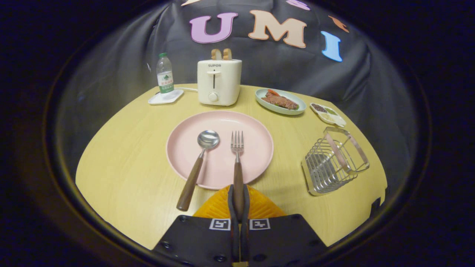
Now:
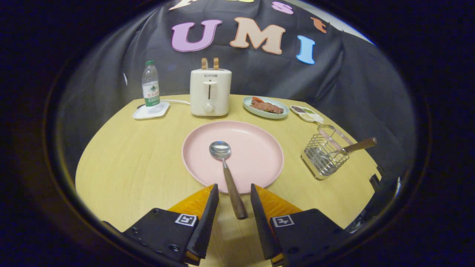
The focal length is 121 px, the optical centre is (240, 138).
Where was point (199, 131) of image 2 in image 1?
[193, 119]
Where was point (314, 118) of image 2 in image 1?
[335, 120]
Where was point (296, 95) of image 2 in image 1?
[321, 93]
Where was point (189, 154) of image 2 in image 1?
[177, 141]
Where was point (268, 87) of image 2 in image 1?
[291, 82]
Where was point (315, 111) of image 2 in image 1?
[339, 113]
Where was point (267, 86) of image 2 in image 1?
[290, 81]
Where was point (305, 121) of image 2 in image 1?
[324, 122]
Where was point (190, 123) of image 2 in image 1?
[194, 111]
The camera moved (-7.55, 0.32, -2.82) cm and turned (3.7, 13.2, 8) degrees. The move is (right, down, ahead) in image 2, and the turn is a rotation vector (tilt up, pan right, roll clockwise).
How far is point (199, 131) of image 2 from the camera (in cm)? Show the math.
Same point in image 1: (193, 119)
Lens distortion: small
With the camera's turn undone = (193, 119) rotated by (-3.7, -13.2, -8) degrees = (156, 135)
Shift in x = 156 - 199 = -43 px
Pixels from centre = 156 - 240 = -84 px
Depth = (focal length * move right - pixels from centre * move ahead) / shift = (121 * (-7.55) - (-84) * (-2.82)) / (-43) = (-913.55 - 236.88) / (-43) = -1150.43 / (-43) = 26.8 cm
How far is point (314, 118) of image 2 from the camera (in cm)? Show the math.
Same point in image 1: (335, 120)
Lens distortion: too large to triangulate
Depth by eye: about 50.5 cm
